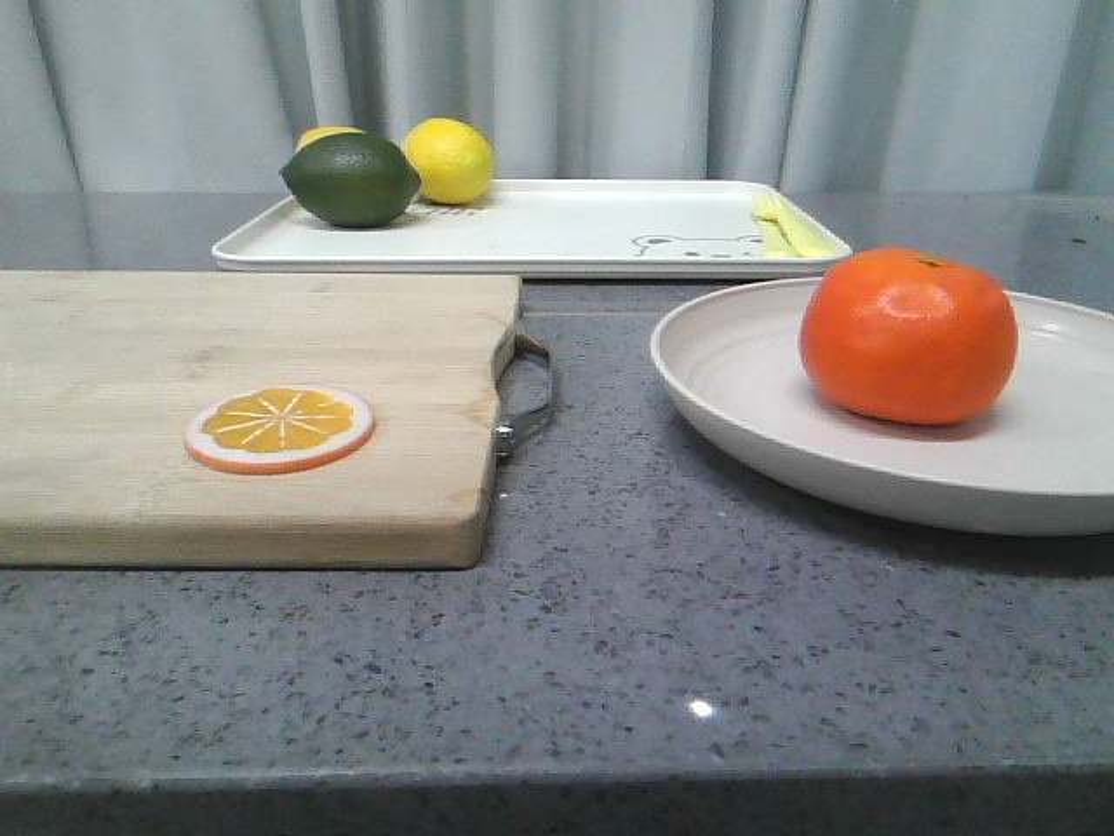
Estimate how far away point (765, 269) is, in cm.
47.7
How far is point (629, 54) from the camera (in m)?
0.737
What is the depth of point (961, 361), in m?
0.278
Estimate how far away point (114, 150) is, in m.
0.750
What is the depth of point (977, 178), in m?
0.779
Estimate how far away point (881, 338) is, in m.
0.281
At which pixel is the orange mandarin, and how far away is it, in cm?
(893, 333), 28.0 cm
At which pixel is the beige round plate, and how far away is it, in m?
(731, 361), 0.363 m
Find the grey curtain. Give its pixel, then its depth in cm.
(98, 96), 73.8 cm
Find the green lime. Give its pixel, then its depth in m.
(347, 180), 0.573 m
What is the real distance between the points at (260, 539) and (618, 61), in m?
0.633
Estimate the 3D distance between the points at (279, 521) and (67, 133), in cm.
67.5
